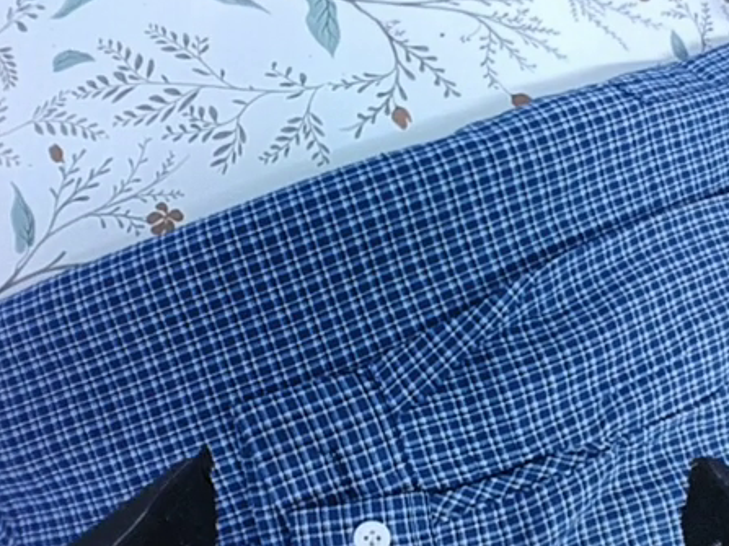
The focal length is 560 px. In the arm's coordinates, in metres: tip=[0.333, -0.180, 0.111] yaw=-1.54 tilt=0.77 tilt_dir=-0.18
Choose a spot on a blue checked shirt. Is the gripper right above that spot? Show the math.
Blue checked shirt: at (477, 341)
Spot straight below the gripper: (398, 444)
Error right in the image ≈ 0.028 m
Error up in the image ≈ 0.038 m
Image right, in the arm's axes = (cos(yaw), sin(yaw)) = (cos(-1.54), sin(-1.54)) = (0.031, -1.000)
Image up, in the arm's axes = (-sin(yaw), cos(yaw)) = (1.000, 0.031)
Move = error right × image right + error up × image up = 0.028 × (0.031, -1.000) + 0.038 × (1.000, 0.031) = (0.039, -0.027) m
New position = tip + move = (0.333, -0.180) + (0.039, -0.027) = (0.372, -0.207) m
Distance to move = √(0.039² + (-0.027)²) = 0.047 m
Lined up (within 0.02 m)? 0.047 ≥ 0.02, so no
